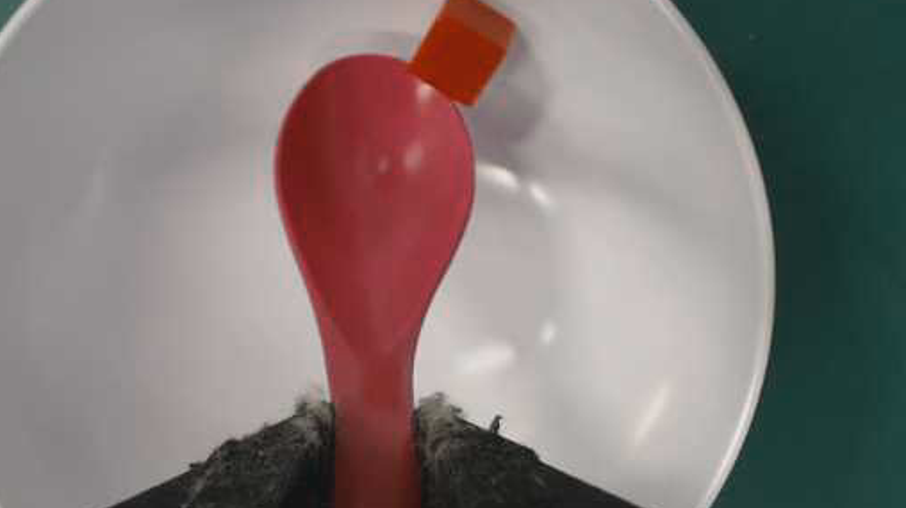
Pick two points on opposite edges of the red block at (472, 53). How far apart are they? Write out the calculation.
Real size ≈ 1.5 cm
Edges: (431, 26), (497, 70)
Apparent size = √((497 - 431)² + (70 - 26)²) = 79 px
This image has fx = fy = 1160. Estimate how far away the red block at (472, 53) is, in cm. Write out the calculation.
Depth = focal length · real size / apparent size = 1160 · 1.5 / 79 = 22.0 cm
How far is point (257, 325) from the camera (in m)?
0.261
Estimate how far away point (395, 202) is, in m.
0.166
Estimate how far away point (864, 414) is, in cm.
27.0
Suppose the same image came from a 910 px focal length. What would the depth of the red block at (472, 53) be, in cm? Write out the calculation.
Depth = focal length · real size / apparent size = 910 · 1.5 / 79 = 17.3 cm
